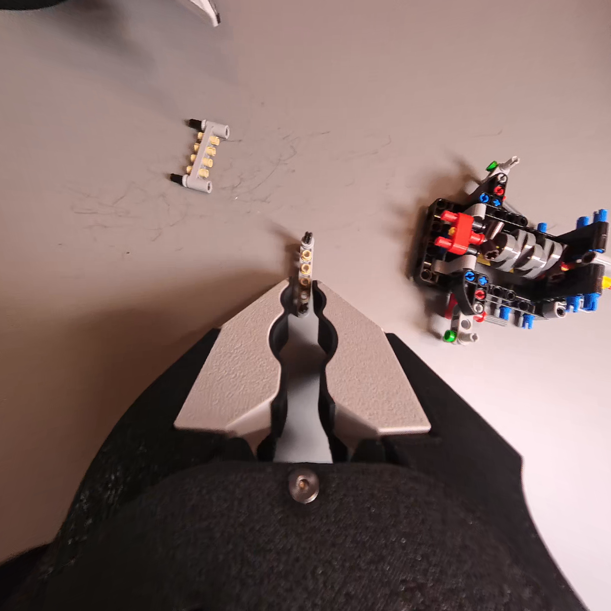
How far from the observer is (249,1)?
187mm

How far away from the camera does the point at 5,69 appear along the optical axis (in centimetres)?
16.8

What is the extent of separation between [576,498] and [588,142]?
0.241 metres

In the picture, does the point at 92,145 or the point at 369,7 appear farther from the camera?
the point at 369,7

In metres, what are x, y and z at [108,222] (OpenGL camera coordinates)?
(-0.122, 0.052, -0.159)

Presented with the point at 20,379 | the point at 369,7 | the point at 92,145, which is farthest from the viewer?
the point at 369,7

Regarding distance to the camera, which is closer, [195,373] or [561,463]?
[195,373]

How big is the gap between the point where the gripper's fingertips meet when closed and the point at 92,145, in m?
0.164

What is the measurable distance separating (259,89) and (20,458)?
10.41 inches

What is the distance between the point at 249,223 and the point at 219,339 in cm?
9.8

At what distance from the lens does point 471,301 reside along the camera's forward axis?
0.138 meters

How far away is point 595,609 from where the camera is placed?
14.4cm

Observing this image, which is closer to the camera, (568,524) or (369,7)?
(568,524)

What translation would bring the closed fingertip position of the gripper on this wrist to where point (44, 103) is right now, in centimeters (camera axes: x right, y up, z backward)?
(-17.0, 11.7, -1.4)

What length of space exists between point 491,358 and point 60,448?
255mm

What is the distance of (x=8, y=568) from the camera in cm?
12.5

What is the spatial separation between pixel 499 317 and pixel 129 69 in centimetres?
29.3

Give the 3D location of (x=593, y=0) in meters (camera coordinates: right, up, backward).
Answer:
(0.231, 0.245, -0.206)

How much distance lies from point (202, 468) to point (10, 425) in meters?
0.168

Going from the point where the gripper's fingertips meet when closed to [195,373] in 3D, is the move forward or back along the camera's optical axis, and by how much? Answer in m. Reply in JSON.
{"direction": "back", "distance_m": 0.075}

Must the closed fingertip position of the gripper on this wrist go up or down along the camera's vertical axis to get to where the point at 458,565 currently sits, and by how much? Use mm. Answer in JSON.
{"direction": "down", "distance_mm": 55}

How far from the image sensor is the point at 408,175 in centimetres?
17.6

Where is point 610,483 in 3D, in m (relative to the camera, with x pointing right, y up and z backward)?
(0.183, -0.107, -0.154)

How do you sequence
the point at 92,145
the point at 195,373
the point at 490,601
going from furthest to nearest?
1. the point at 92,145
2. the point at 195,373
3. the point at 490,601

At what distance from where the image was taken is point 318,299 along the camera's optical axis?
0.124 metres

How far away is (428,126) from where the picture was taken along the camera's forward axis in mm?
182

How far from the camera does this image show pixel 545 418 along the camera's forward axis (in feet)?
0.517
